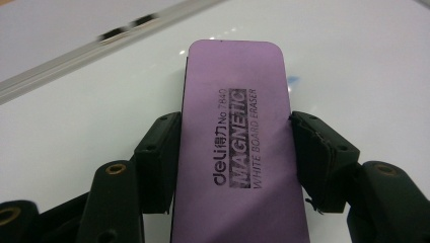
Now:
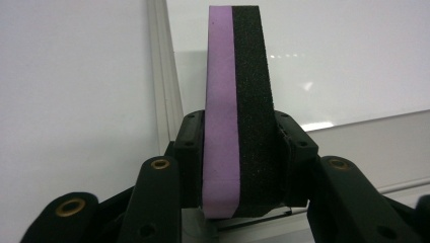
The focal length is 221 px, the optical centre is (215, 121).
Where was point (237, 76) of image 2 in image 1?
moved
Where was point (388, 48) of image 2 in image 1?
out of view
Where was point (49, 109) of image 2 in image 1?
out of view
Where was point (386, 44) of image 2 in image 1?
out of view
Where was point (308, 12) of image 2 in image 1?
out of view
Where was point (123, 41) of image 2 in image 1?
out of view
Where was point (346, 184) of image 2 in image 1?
on the gripper
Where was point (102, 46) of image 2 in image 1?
out of view
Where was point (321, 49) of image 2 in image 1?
out of view
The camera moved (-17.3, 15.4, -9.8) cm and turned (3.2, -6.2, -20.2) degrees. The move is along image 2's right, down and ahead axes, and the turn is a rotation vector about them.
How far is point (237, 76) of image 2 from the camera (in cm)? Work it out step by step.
Match in image 1: it moved, so can't triangulate
Estimated depth ≈ 9.7 cm
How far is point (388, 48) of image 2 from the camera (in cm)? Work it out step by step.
Match in image 1: out of view, so can't triangulate
Estimated depth ≈ 18.7 cm
